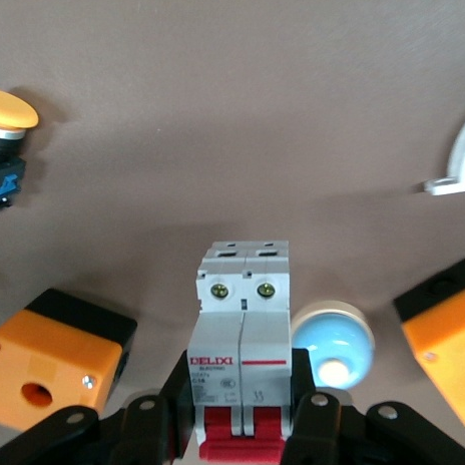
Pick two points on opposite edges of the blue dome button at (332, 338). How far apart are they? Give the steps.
True span ≈ 6.2 cm
Edges: (312, 304), (359, 382)
Apparent span = sqrt((359 - 312)^2 + (382 - 304)^2) = 91 px
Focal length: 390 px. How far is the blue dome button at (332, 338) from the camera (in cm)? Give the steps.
Distance = focal length * true span / apparent span = 390 * 6.2 / 91 = 26.6 cm
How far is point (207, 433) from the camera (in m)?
0.14
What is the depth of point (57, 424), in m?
0.10
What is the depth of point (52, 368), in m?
0.24
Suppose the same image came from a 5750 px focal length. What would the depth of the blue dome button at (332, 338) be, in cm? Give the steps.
Distance = focal length * true span / apparent span = 5750 * 6.2 / 91 = 391.8 cm
